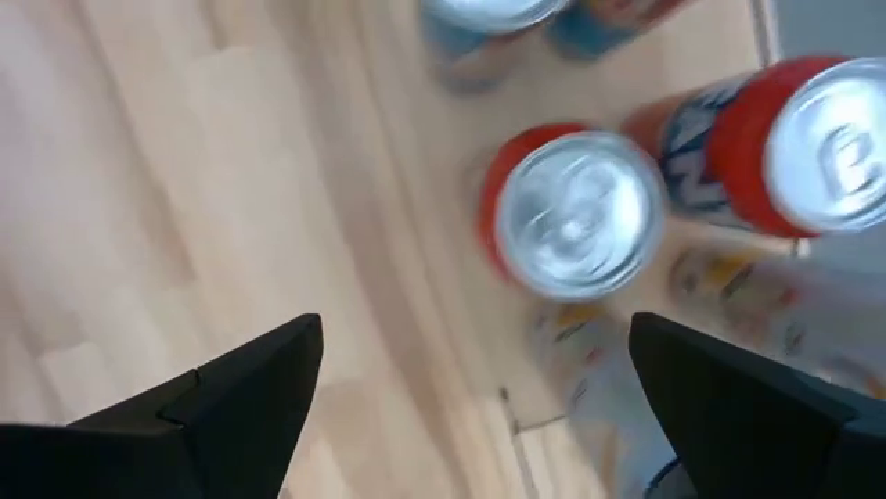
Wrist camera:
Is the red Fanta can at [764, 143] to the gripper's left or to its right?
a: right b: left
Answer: a
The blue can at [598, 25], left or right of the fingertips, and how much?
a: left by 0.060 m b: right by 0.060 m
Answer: b
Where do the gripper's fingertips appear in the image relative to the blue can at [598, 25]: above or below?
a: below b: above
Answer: a
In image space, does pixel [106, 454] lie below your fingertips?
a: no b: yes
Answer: b
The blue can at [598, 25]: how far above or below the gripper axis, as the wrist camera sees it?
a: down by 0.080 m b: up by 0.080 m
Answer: b
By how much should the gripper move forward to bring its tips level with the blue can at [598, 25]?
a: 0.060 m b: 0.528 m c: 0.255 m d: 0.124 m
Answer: d
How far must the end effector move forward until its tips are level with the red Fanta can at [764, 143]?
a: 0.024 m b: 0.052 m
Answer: b
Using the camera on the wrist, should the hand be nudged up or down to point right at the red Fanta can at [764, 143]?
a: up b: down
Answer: a
